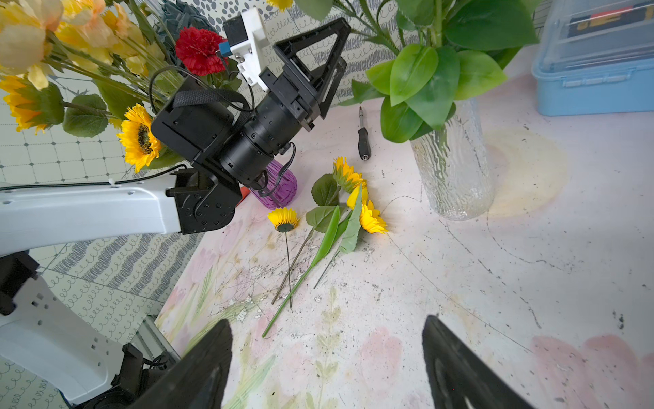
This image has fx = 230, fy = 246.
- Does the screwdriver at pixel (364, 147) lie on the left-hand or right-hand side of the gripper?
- right
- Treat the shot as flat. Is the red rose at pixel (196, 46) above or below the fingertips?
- above
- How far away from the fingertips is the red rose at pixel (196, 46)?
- 37.3 centimetres
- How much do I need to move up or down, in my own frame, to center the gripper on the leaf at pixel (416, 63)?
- 9.7 centimetres up
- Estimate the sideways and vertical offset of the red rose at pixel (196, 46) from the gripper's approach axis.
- 17.8 centimetres left, then 12.4 centimetres up
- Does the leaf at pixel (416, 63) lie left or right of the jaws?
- right
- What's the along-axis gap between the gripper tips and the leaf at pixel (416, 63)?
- 13.8 centimetres
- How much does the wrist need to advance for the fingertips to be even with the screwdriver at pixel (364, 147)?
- 42.7 centimetres
